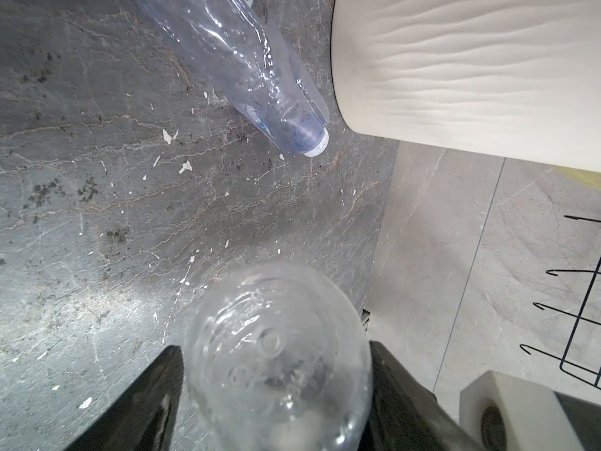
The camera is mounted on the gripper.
Can you tell me how I should move the hand, sideways, vertically and forward or back, to get to the blue label at (263,118)? Measure in metres. Tell me briefly.
Should be 0.005 m left, 0.060 m up and 0.136 m forward.
